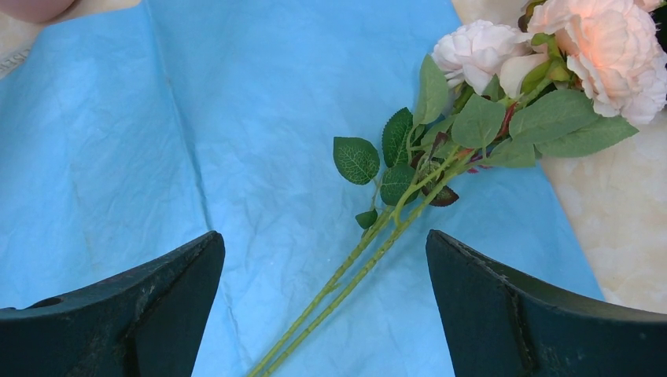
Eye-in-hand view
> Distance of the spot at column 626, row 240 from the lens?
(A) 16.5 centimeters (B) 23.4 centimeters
B
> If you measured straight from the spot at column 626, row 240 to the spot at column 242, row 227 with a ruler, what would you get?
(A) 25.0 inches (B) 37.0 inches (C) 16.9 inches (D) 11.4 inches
D
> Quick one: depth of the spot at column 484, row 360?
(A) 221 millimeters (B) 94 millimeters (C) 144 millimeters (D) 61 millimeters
B
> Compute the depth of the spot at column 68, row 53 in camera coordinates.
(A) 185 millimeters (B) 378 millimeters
B
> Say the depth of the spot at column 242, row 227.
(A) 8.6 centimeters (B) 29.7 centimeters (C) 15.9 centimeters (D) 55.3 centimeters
B
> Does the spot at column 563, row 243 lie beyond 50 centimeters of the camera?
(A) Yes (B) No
B
